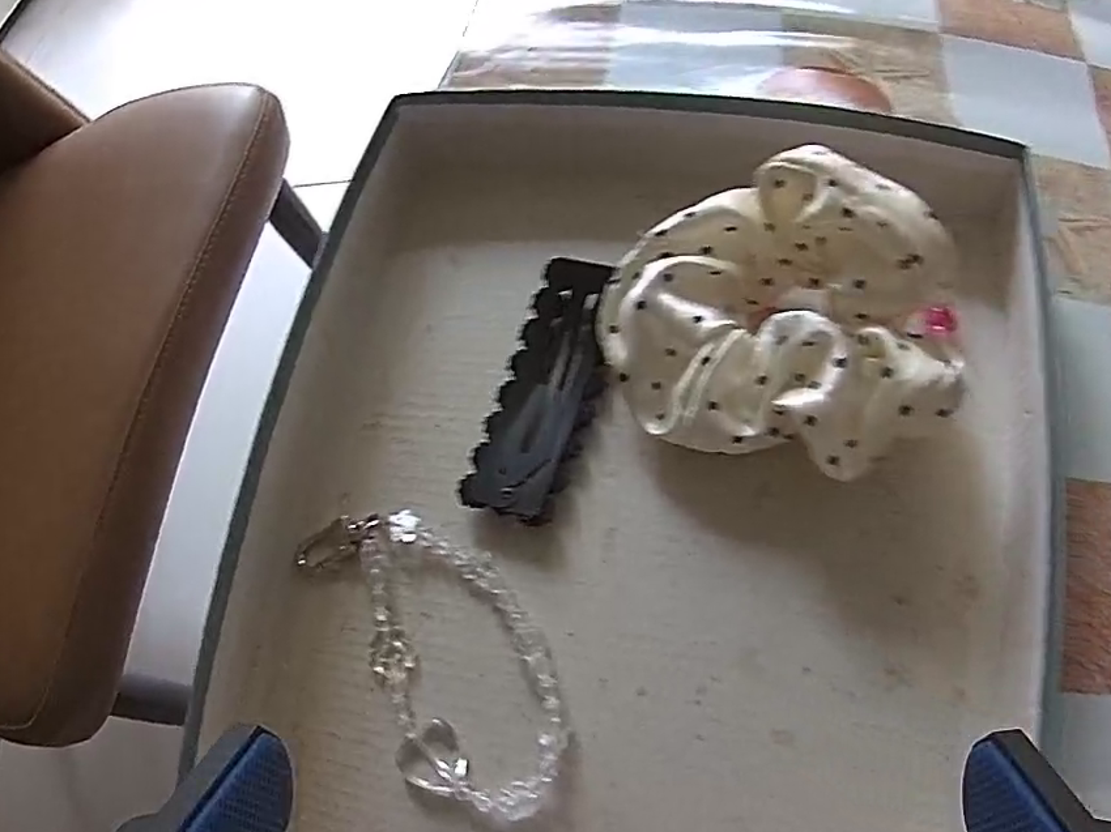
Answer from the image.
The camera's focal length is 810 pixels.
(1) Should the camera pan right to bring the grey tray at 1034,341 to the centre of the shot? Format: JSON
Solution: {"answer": "yes"}
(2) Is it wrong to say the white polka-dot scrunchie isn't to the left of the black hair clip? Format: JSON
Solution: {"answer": "no"}
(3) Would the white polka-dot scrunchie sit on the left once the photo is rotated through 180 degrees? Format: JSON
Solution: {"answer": "yes"}
